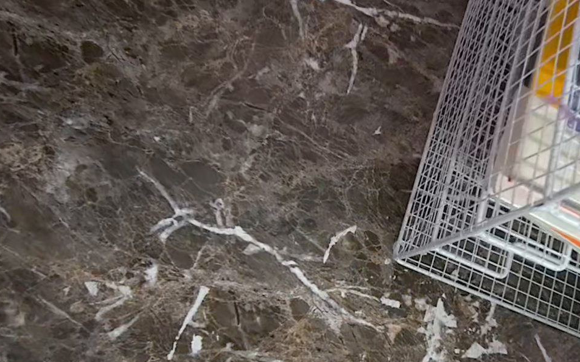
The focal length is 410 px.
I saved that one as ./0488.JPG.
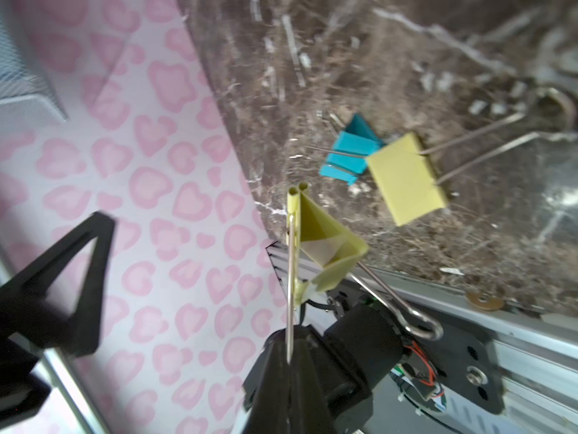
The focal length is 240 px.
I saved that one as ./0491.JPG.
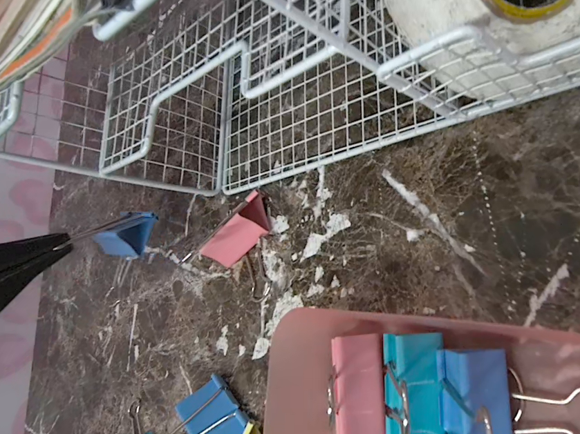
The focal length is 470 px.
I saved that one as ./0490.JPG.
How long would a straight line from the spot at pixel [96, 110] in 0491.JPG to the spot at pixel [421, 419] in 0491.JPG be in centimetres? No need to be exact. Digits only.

63

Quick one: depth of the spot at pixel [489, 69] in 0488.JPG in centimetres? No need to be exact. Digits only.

27

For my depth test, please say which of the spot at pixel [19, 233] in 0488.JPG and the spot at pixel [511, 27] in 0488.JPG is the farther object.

spot at pixel [19, 233] in 0488.JPG

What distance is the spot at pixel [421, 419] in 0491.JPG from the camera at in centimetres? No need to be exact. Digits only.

28

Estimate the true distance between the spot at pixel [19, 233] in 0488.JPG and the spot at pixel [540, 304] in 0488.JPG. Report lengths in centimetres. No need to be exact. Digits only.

43

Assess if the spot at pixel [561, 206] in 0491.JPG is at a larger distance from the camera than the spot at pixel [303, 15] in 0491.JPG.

Nope

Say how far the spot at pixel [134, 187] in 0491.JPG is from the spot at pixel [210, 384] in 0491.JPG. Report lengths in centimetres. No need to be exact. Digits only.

40

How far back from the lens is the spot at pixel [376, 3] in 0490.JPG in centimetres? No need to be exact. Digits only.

20

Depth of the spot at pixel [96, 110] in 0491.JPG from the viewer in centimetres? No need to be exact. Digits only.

41

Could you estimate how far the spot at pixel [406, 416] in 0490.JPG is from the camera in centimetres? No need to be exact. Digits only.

20

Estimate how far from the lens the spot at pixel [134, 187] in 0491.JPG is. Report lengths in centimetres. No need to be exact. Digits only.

44

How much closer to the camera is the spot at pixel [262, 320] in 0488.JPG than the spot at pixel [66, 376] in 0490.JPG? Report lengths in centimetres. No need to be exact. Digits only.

26

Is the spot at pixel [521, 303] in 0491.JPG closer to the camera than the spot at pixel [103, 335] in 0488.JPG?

Yep

